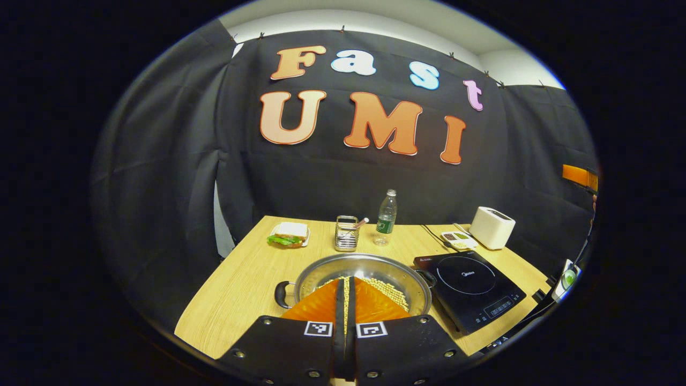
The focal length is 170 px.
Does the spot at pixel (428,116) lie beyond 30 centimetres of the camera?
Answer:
yes
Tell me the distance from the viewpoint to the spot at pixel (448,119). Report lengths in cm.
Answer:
about 72.3 centimetres
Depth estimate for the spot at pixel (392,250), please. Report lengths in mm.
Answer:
about 587 millimetres
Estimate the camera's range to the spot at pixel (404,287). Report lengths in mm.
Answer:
about 335 millimetres
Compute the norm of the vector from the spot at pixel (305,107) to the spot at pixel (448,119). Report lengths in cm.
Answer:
about 76.1 centimetres
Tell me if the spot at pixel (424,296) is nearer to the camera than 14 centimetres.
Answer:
no
